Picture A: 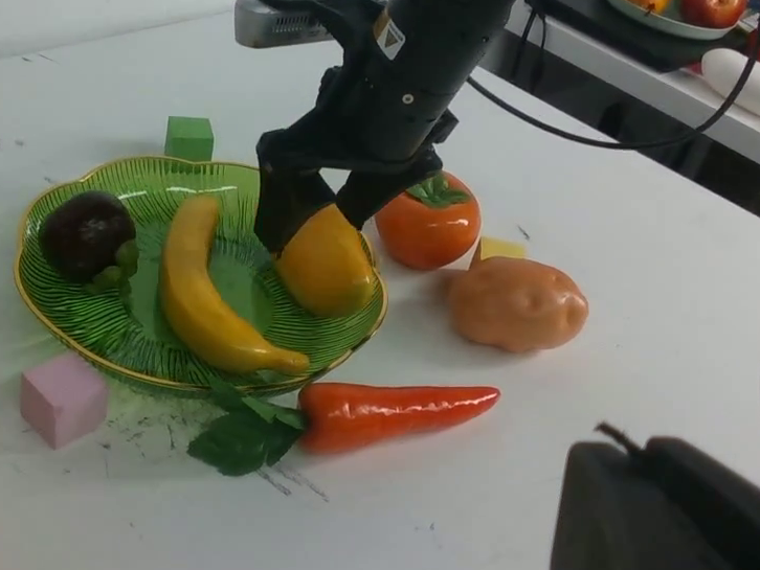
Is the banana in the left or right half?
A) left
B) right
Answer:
A)
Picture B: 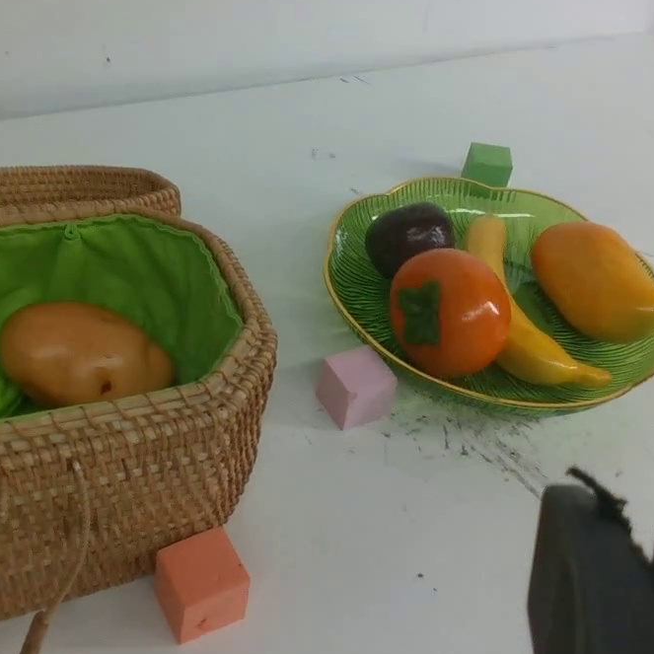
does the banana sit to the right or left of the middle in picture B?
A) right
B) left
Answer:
A)
